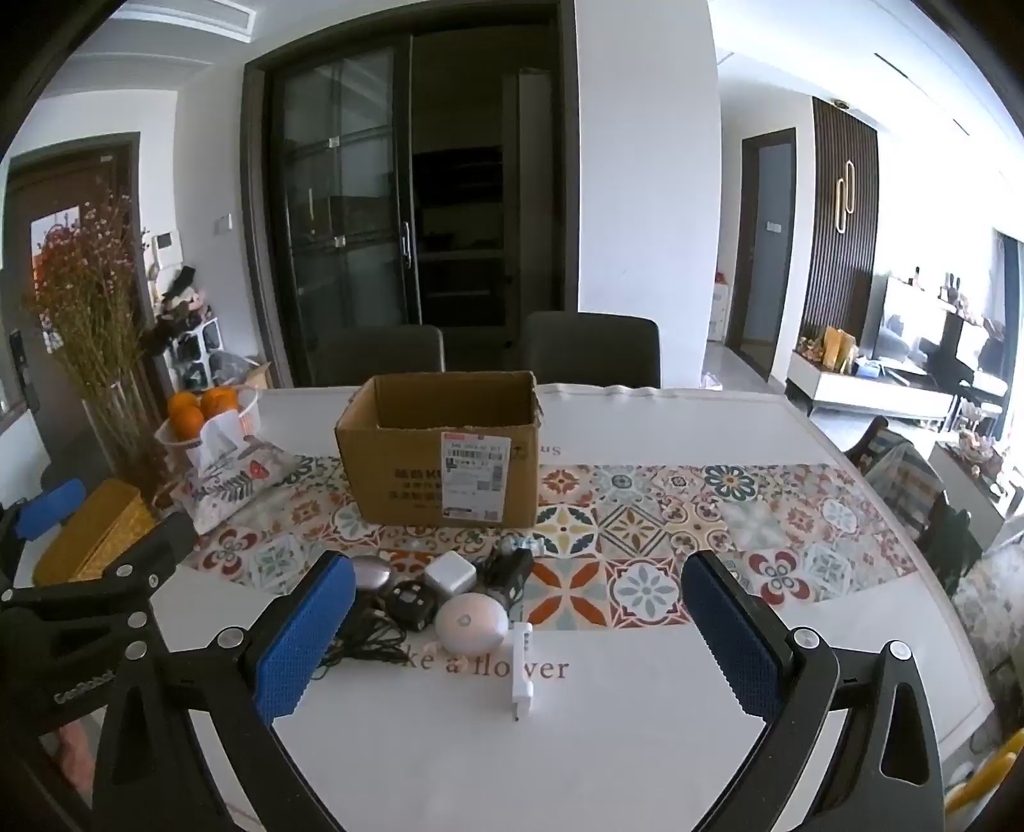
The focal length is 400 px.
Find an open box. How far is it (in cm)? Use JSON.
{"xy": [442, 460], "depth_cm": 43.8}
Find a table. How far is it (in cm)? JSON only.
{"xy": [640, 736], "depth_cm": 26.6}
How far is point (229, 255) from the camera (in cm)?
146.3
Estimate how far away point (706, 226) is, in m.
1.357
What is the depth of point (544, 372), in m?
1.039
